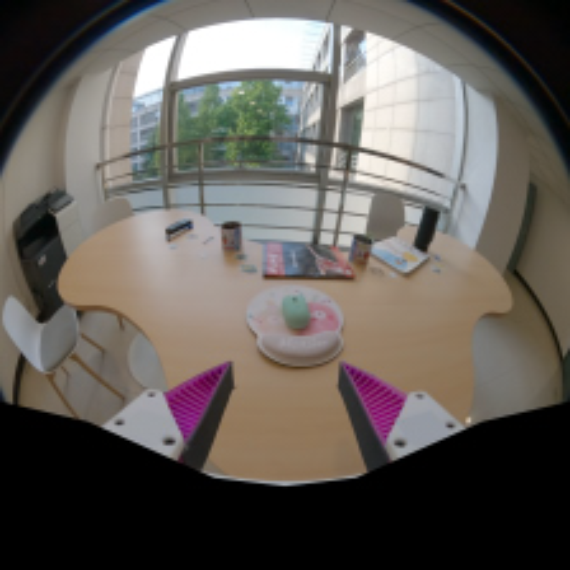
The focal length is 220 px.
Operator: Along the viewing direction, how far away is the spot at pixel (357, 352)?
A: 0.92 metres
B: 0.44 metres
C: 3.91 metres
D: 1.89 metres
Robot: B
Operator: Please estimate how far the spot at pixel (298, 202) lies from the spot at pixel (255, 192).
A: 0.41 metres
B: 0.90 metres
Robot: A
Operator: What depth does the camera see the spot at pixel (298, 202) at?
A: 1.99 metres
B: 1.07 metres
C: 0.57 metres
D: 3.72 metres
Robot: A
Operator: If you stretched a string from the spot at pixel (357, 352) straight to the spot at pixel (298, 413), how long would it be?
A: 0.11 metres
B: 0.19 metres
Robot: B
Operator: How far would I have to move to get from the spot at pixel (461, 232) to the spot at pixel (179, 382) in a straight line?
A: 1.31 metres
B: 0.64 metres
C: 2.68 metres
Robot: C
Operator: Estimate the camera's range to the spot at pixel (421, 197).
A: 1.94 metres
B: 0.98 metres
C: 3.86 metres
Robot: A
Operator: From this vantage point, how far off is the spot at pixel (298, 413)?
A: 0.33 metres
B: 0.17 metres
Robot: A
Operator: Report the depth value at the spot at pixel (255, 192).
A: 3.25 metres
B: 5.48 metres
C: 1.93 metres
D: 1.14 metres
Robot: C
